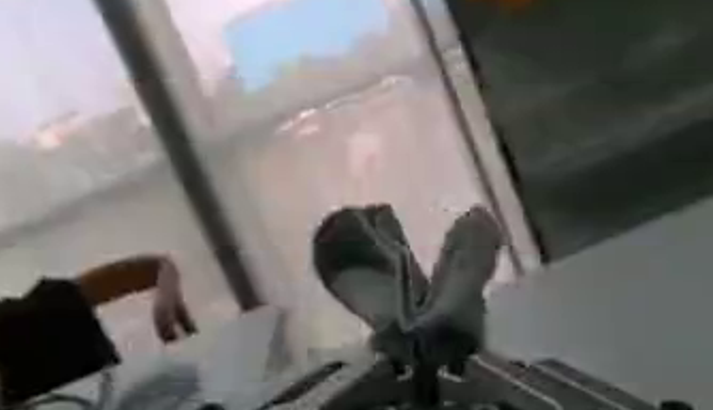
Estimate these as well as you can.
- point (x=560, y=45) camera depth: 5.0 ft
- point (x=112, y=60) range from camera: 5.9 ft
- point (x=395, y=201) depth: 6.1 ft
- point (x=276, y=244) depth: 6.2 ft
